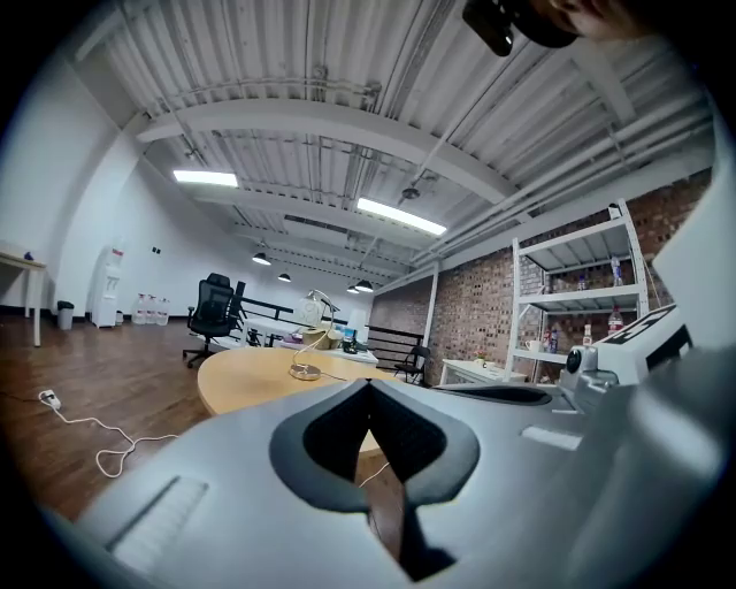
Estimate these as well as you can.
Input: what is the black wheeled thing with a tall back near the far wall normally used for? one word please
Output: sitting
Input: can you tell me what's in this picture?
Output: it's a wide fisheye view of a workspace with a rounded wooden table, a black office chair, white metal shelves by a brick wall and a grey gripper up close.
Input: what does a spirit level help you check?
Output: it helps you check whether a surface is perfectly horizontal or vertical.
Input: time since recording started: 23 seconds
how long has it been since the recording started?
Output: it's been 23 seconds since the recording started.
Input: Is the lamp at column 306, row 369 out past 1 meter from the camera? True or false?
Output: False.
